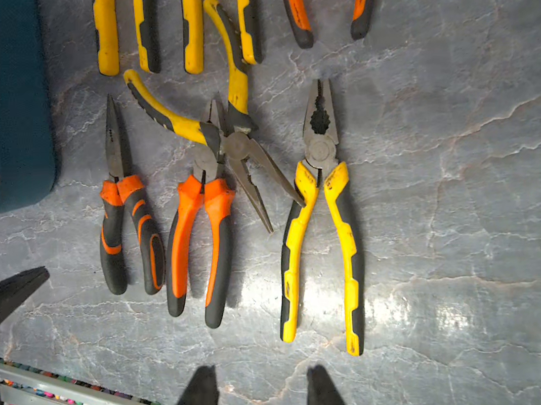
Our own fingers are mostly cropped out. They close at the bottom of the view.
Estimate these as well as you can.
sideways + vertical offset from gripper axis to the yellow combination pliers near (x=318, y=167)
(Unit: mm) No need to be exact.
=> 40 right / 5 up
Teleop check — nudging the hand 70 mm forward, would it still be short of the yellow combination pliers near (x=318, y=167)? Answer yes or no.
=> Yes.
